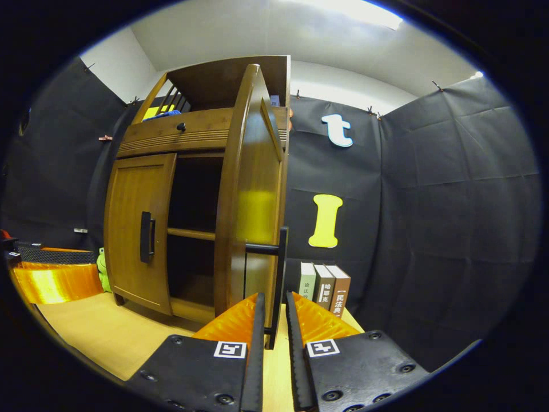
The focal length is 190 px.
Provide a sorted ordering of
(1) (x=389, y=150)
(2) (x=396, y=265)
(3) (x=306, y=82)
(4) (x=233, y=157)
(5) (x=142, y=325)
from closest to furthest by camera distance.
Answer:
(4) (x=233, y=157), (5) (x=142, y=325), (2) (x=396, y=265), (1) (x=389, y=150), (3) (x=306, y=82)

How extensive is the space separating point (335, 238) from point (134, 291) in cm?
92.9

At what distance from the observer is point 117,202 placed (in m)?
0.41

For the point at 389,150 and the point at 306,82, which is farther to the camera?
the point at 306,82

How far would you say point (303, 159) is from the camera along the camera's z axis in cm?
94.8

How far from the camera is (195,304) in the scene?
1.502 feet

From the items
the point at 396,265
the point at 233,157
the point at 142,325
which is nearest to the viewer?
the point at 233,157

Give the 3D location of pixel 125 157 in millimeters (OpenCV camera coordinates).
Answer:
(-482, -183, 430)

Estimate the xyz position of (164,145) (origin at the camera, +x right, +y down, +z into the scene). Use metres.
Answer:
(-0.304, -0.196, 0.420)

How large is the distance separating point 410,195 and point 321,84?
4.467ft

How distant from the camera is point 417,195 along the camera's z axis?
0.67 m

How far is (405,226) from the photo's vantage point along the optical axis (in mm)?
724

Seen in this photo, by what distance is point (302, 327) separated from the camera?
78 millimetres

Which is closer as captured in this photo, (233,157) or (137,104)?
(233,157)

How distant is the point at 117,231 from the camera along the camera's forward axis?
399mm

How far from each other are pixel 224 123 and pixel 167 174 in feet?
0.69

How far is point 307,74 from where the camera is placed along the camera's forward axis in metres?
1.32

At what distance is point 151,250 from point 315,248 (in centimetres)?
76.4

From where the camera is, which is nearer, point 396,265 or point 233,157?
point 233,157

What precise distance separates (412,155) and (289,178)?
686mm

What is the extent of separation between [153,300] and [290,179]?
850 millimetres

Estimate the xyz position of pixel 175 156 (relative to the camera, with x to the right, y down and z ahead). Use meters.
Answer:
(-0.261, -0.150, 0.418)

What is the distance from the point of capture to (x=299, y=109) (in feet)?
3.29
